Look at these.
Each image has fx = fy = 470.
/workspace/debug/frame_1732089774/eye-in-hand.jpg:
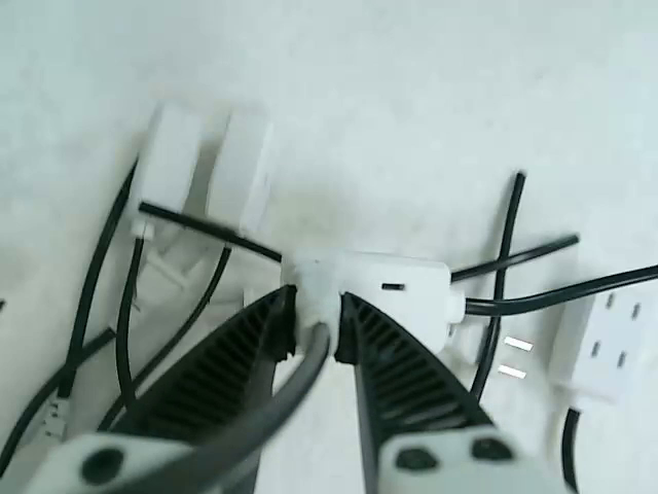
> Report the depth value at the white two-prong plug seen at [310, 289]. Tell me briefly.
Roughly 13.7 cm.
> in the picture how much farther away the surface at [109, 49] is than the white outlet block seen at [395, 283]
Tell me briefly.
Roughly 10.1 cm.
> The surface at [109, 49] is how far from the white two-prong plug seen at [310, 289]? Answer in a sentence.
The distance is about 20.4 cm.
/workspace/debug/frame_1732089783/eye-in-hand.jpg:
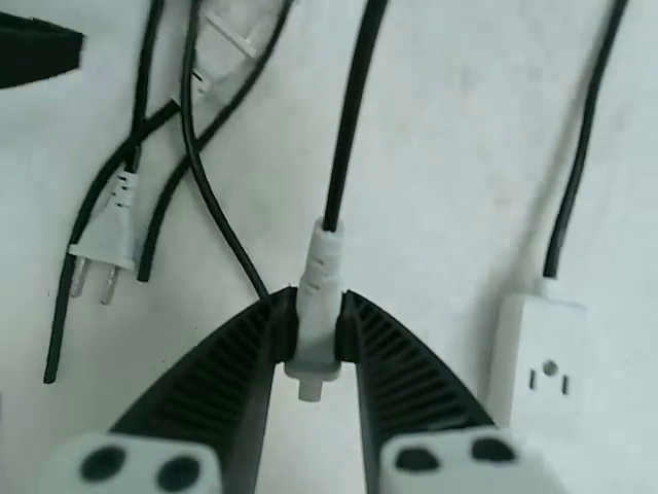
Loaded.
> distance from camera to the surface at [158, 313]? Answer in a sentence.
It's about 19.8 cm away.
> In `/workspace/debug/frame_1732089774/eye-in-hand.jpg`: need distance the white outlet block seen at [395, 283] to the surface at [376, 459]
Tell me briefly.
Roughly 8.3 cm in a straight line.
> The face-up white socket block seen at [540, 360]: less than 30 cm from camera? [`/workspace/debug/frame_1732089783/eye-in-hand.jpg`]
Yes
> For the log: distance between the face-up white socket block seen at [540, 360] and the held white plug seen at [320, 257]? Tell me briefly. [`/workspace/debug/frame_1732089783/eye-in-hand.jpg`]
Somewhere around 11.0 cm.
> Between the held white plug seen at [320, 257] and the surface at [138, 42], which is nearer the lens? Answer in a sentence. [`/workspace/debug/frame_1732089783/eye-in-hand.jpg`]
The held white plug seen at [320, 257] is closer to the camera.
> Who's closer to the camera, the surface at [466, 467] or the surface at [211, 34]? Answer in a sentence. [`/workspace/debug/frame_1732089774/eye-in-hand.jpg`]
The surface at [466, 467] is nearer.
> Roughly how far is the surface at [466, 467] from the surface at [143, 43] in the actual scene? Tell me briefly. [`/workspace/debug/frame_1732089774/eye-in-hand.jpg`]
Roughly 26.5 cm.
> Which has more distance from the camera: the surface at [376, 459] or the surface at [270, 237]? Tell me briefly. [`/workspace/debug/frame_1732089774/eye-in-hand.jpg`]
The surface at [270, 237], by depth.
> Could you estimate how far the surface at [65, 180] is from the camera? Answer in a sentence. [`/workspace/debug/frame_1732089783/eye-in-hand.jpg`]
The camera is 20.3 cm from the surface at [65, 180].
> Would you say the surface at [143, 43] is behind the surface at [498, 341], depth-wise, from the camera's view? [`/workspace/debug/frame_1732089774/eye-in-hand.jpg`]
Yes
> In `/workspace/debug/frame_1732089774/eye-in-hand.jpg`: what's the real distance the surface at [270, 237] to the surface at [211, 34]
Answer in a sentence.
They're about 12.3 cm apart.
